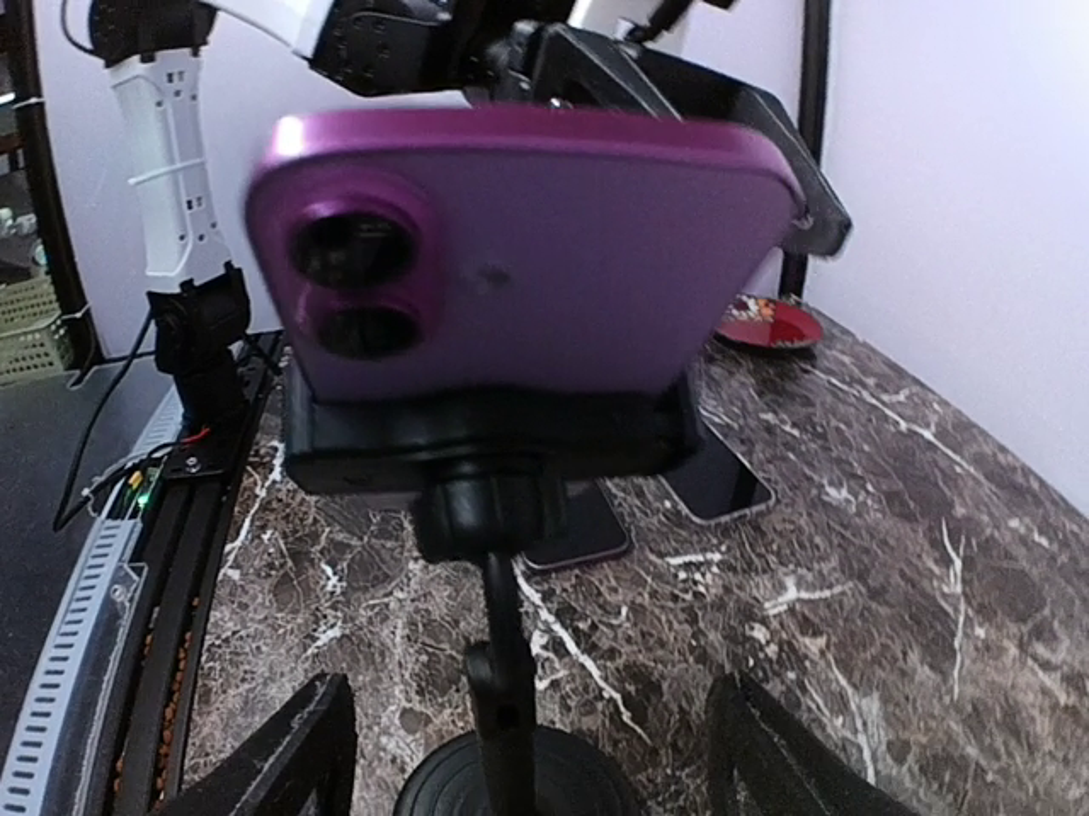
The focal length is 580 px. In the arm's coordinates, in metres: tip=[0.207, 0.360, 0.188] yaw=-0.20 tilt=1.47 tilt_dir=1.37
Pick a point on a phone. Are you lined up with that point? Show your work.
Phone: at (596, 536)
Going straight down, the gripper lands: below the picture
Error right in the picture ≈ 0.042 m
Error up in the picture ≈ 0.226 m
Picture right, in the arm's axes = (cos(yaw), sin(yaw)) = (cos(-0.20), sin(-0.20)) = (0.980, -0.199)
Picture up, in the arm's axes = (-sin(yaw), cos(yaw)) = (0.199, 0.980)
Move = error right · picture right + error up · picture up = 0.042 · (0.980, -0.199) + 0.226 · (0.199, 0.980) = (0.086, 0.213) m
Goal = tip + move = (0.207, 0.360) + (0.086, 0.213) = (0.293, 0.573) m
Length of the move = √(0.086² + 0.213²) = 0.230 m
Lined up (within 0.02 m)? 0.230 ≥ 0.02, so no
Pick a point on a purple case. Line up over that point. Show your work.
Purple case: at (572, 247)
Going straight down, the gripper lands: below the picture
Error right in the picture ≈ 0.005 m
Error up in the picture ≈ 0.018 m
Picture right, in the arm's axes = (cos(yaw), sin(yaw)) = (cos(-0.20), sin(-0.20)) = (0.980, -0.199)
Picture up, in the arm's axes = (-sin(yaw), cos(yaw)) = (0.199, 0.980)
Move = error right · picture right + error up · picture up = 0.005 · (0.980, -0.199) + 0.018 · (0.199, 0.980) = (0.008, 0.017) m
Goal = tip + move = (0.207, 0.360) + (0.008, 0.017) = (0.215, 0.377) m
Length of the move = √(0.008² + 0.017²) = 0.019 m
Already lined up (within 0.02 m)? 0.019 < 0.02, so yes
